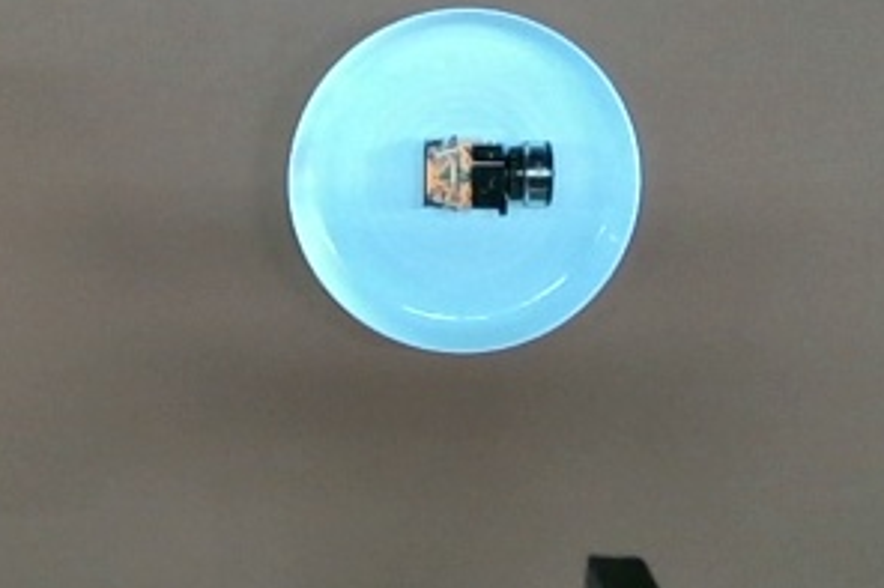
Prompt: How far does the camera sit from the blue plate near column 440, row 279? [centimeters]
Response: 62.8 cm

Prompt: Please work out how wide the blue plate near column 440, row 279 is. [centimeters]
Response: 18.3 cm

